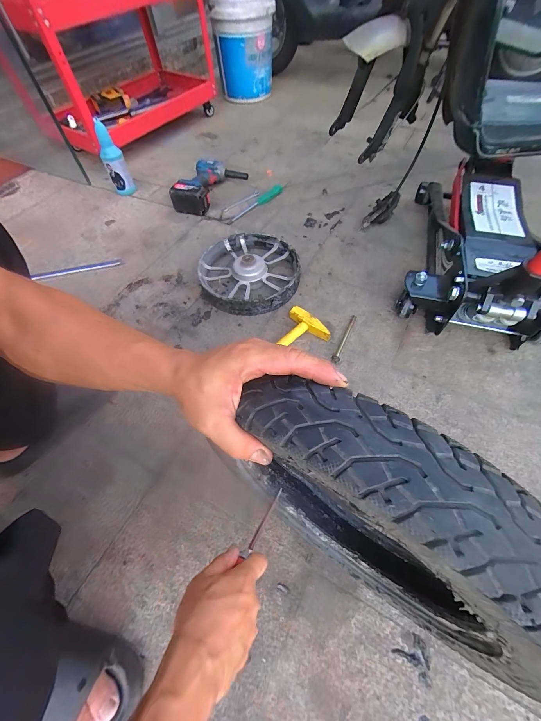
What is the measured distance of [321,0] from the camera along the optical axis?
1.101 metres

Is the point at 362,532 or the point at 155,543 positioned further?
the point at 155,543

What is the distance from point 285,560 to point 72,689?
0.938 feet

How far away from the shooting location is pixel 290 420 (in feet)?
0.626

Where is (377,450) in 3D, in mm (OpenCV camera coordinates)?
(61, 51, 161)

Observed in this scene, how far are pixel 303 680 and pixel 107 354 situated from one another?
476mm

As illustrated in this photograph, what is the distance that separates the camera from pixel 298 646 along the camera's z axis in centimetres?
38.6

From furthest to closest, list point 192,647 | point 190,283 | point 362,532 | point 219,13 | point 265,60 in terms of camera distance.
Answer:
point 265,60
point 219,13
point 190,283
point 362,532
point 192,647

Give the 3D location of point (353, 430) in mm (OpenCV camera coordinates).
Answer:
(50, 42, 171)

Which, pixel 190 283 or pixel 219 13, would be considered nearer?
pixel 190 283

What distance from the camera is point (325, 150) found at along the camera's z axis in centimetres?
111.8

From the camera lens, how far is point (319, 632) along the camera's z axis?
0.392 m

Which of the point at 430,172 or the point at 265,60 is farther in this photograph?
the point at 265,60

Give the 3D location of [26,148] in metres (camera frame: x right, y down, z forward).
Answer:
(-0.881, -0.767, 1.025)

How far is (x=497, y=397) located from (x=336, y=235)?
58.8cm

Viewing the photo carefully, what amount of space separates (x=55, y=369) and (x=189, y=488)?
0.327 meters

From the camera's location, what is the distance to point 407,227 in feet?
2.770

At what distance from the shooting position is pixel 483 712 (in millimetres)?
346

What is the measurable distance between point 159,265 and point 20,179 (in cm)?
75.0

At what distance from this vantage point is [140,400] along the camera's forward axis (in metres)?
0.582

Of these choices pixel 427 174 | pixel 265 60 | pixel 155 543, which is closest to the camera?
pixel 155 543

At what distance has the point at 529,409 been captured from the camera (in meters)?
0.535

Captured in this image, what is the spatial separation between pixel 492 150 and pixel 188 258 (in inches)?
29.30
